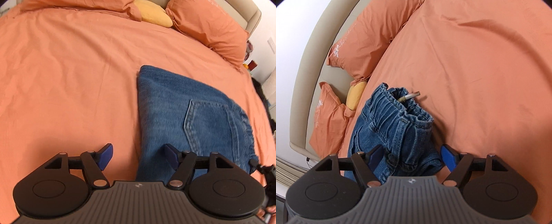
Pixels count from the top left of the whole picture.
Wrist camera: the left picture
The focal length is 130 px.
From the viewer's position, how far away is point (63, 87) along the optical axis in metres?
0.200

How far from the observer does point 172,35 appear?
1.561 ft

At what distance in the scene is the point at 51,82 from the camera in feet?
0.645

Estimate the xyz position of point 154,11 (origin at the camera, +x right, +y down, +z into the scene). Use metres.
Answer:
(0.081, -0.522, 0.482)

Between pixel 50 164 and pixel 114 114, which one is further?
pixel 114 114

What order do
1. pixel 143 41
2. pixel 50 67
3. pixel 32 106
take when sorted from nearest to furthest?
1. pixel 32 106
2. pixel 50 67
3. pixel 143 41

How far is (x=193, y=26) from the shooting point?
1.723 ft

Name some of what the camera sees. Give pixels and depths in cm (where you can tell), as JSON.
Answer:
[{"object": "yellow cushion", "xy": [153, 14], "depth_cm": 47.7}, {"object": "orange bed sheet", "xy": [69, 77], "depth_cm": 21.3}, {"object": "blue denim pants", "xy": [186, 117]}]

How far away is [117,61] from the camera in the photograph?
26.8 cm

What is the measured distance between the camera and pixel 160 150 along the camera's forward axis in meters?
0.158

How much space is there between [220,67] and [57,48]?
661 mm

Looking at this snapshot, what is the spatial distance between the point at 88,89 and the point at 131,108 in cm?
8.3

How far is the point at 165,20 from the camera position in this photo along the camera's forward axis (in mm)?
500

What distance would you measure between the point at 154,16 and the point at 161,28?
0.296 ft

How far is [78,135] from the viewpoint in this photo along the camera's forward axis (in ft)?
0.560

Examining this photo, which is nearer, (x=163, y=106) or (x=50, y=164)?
(x=50, y=164)

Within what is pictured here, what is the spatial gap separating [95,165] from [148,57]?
0.307 metres

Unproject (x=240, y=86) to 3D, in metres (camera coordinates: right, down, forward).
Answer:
(0.549, -0.158, 0.516)
